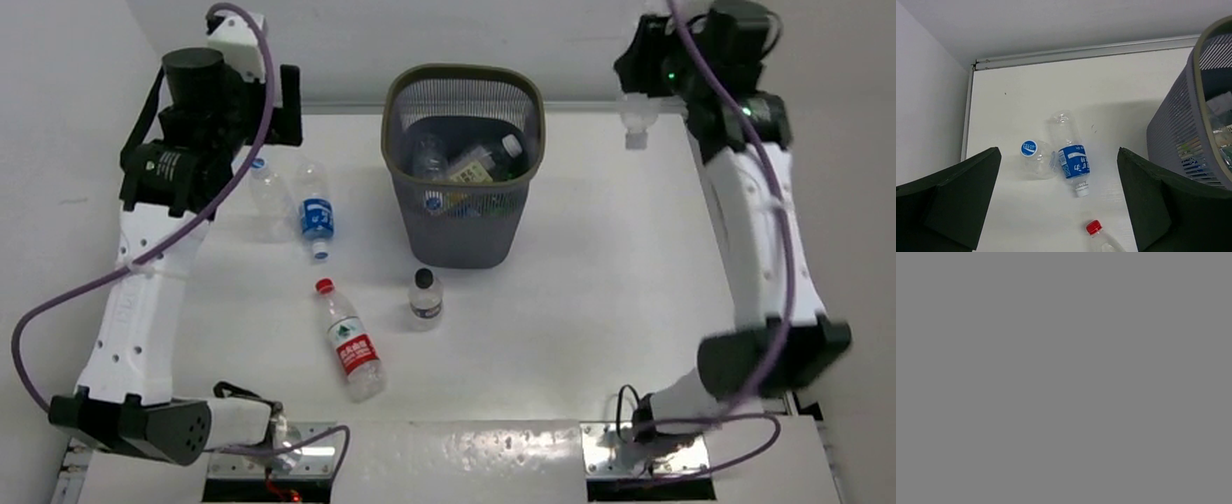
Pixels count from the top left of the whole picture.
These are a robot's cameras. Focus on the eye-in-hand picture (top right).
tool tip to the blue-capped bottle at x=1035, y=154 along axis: 4 in
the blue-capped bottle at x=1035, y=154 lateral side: left
